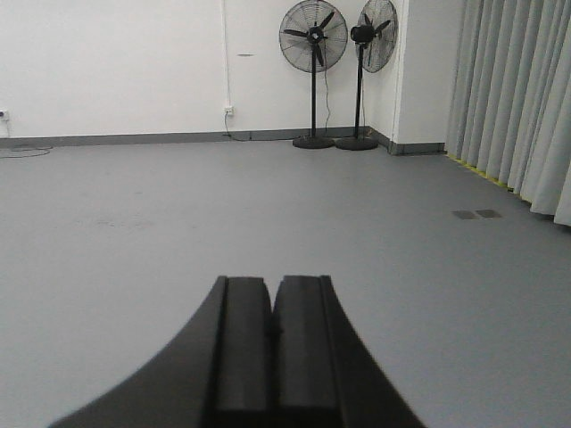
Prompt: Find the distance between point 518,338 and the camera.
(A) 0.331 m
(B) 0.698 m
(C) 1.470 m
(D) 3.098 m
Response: (C) 1.470 m

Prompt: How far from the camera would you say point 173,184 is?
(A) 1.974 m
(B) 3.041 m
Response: (B) 3.041 m

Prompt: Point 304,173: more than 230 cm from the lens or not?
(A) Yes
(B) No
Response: (A) Yes

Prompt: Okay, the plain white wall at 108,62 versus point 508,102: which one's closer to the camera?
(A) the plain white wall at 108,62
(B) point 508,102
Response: (B) point 508,102

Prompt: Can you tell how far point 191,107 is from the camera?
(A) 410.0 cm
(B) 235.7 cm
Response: (A) 410.0 cm

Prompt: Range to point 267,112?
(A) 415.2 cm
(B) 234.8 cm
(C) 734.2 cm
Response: (A) 415.2 cm

